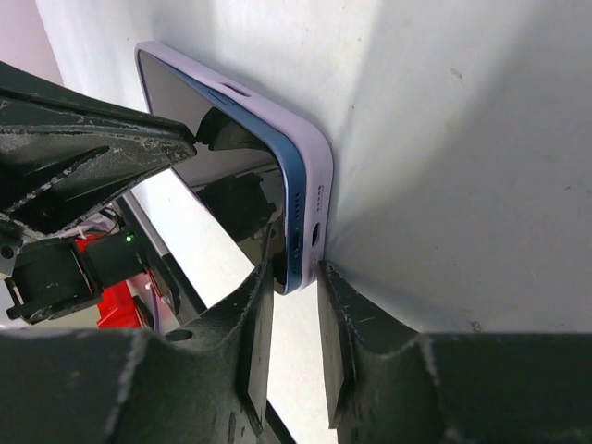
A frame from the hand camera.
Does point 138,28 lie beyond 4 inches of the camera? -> Yep.
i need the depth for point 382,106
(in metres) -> About 0.101 metres.
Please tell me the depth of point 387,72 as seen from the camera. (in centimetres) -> Approximately 9.6 centimetres.
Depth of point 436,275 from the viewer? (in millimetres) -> 109 millimetres.
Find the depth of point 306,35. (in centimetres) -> That's 11.4 centimetres.
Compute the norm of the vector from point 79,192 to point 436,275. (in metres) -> ~0.160 metres
